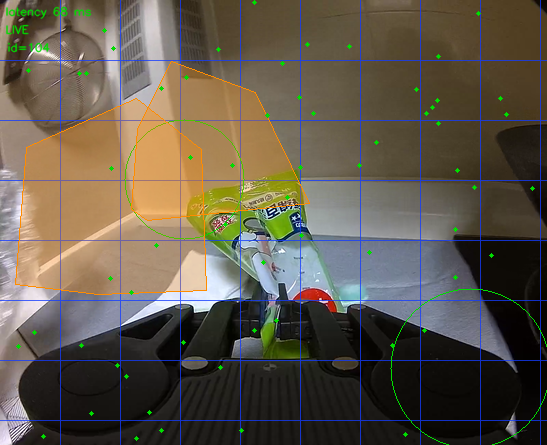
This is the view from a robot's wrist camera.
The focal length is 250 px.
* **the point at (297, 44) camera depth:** 13.4 inches.
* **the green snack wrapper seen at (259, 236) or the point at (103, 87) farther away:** The point at (103, 87).
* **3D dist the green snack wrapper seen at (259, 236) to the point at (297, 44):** 14.6 inches.
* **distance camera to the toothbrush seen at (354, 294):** 8.3 inches.
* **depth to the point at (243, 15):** 13.3 inches.
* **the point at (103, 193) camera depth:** 14.4 inches.
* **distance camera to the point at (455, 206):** 12.9 inches.
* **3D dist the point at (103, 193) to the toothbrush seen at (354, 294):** 16.4 inches.
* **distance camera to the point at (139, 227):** 16.1 inches.
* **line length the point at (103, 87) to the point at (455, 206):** 24.4 inches.
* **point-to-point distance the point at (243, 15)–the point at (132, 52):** 8.2 inches.
